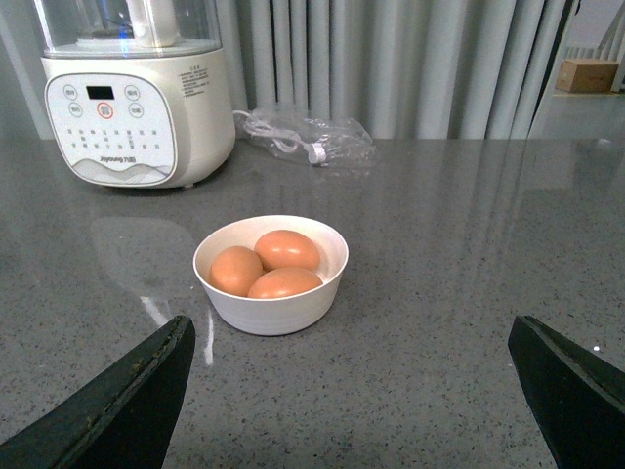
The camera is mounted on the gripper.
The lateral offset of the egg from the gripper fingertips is 3.1 cm to the left.
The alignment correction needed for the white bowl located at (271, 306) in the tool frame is 3.5 cm to the left and 9.6 cm down.
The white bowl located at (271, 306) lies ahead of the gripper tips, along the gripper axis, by 12.3 cm.
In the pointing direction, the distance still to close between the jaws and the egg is 19.5 cm.
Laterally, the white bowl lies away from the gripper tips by 3.5 cm to the left.
